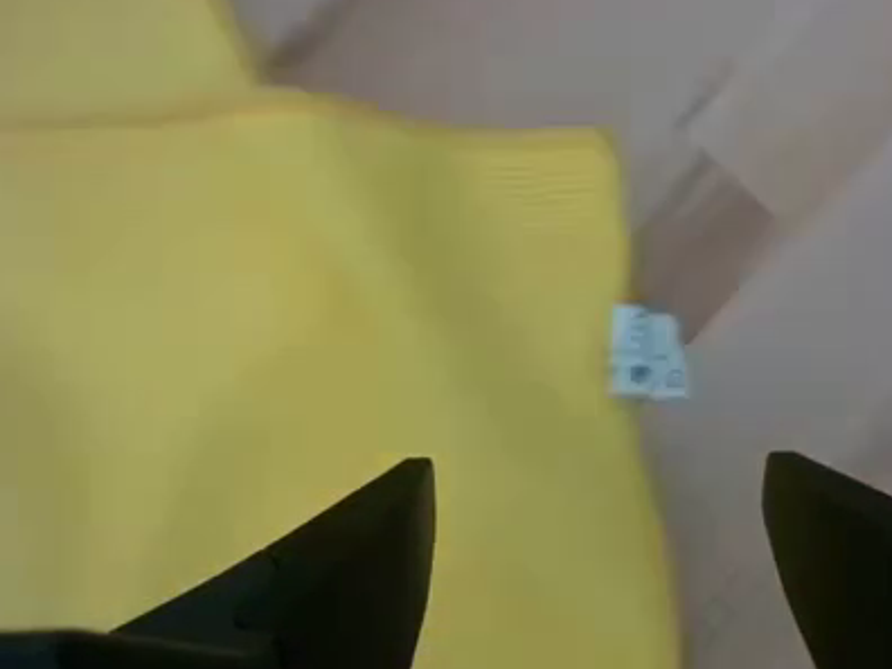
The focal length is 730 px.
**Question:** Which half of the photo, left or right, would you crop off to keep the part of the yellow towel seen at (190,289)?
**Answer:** right

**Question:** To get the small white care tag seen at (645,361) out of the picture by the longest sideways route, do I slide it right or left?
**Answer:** left

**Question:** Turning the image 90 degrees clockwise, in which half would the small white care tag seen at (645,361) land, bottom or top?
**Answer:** bottom

